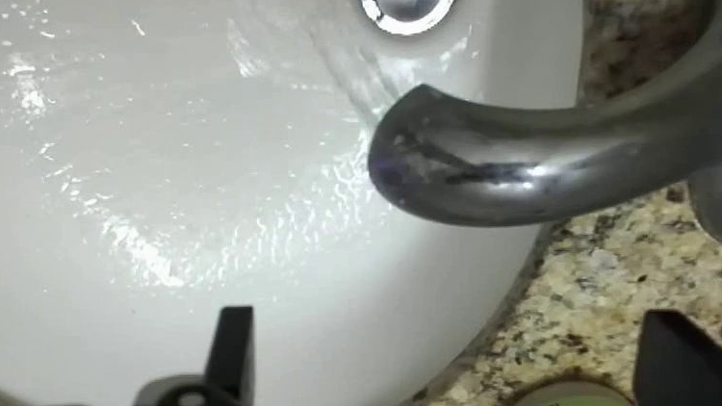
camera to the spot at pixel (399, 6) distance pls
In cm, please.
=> Around 39.9 centimeters.
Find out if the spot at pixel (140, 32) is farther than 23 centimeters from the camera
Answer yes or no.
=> Yes.
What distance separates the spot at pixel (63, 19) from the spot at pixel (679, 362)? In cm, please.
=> Around 33.7 centimeters.
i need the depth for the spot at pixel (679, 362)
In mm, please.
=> Around 144 millimeters.
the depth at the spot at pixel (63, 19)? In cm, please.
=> Around 36.6 centimeters.
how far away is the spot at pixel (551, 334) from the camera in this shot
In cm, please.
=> Around 32.2 centimeters.
